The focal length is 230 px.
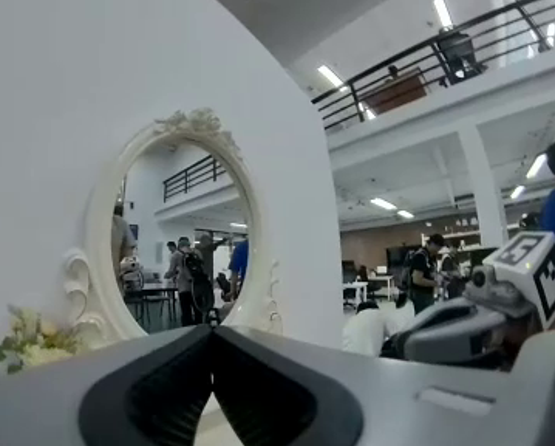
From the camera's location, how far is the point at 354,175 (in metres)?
3.974

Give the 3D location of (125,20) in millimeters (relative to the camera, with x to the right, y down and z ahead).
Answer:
(-455, -685, 505)

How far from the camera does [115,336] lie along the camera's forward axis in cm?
38.9

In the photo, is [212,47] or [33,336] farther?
[212,47]

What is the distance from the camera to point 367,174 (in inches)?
155.14

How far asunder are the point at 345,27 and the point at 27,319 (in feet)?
16.448

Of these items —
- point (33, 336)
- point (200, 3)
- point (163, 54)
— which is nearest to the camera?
point (33, 336)

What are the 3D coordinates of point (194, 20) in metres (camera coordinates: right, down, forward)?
(-0.296, -0.854, 0.740)

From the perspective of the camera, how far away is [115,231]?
1.434 feet

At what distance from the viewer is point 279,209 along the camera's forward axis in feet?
2.972

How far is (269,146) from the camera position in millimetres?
940

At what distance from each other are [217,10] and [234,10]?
4060 millimetres

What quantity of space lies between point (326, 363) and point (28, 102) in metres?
0.705

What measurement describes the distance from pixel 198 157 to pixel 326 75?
5268mm

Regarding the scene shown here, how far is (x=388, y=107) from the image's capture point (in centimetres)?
302.2

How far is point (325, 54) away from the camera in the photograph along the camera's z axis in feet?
14.040

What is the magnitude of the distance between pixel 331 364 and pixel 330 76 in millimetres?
5873

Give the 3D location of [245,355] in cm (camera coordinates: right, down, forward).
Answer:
(-1.0, 5.0, 8.1)

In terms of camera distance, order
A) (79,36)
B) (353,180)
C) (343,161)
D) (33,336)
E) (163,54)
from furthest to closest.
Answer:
(353,180)
(343,161)
(163,54)
(79,36)
(33,336)

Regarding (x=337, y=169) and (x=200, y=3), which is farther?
(x=337, y=169)

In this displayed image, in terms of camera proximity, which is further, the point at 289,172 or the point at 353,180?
the point at 353,180

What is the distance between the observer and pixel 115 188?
1.437ft

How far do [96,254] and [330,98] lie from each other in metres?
4.192
